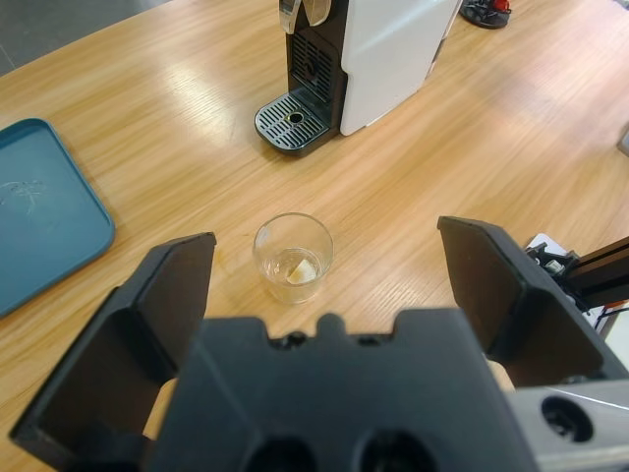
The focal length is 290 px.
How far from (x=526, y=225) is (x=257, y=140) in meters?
0.38

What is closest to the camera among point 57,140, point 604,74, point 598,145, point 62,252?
point 62,252

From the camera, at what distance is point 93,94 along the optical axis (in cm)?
40.9

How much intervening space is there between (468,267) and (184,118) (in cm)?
43.6

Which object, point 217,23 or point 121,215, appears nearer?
point 121,215

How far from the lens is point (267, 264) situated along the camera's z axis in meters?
0.34

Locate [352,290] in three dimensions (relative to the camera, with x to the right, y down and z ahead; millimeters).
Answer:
(36, 41, 336)

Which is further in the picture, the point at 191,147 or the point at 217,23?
the point at 217,23

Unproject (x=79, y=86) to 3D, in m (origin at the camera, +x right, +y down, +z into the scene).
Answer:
(-0.351, -0.245, 0.414)

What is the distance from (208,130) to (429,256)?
340 millimetres

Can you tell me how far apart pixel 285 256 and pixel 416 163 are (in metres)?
0.23

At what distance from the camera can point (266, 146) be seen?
15.78 inches

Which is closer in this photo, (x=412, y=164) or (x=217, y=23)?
(x=412, y=164)

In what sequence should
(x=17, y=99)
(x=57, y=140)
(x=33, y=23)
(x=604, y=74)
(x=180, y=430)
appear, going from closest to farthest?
(x=180, y=430)
(x=57, y=140)
(x=17, y=99)
(x=604, y=74)
(x=33, y=23)

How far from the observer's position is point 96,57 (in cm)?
43.7

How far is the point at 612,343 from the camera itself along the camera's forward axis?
32.6cm

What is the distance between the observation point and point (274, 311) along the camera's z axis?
0.32 metres

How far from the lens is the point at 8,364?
278 mm

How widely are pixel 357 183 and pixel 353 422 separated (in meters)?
0.37

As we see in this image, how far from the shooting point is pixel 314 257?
34.5cm

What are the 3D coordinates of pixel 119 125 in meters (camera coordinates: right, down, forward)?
(-0.273, -0.176, 0.393)

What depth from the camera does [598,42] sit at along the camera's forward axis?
572 mm

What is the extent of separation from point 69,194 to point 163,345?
0.39m
